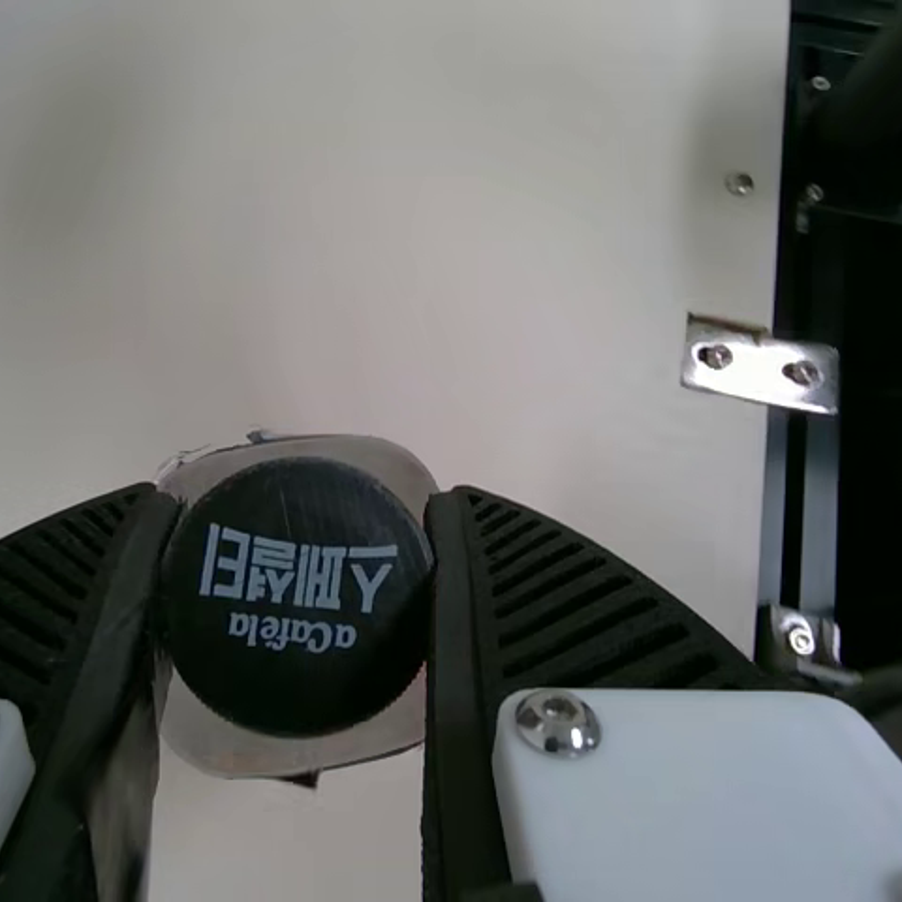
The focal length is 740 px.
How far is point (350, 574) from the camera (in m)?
0.104
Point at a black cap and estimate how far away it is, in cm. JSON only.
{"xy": [297, 568], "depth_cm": 10.4}
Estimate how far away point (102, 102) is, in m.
0.373
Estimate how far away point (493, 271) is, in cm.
34.7
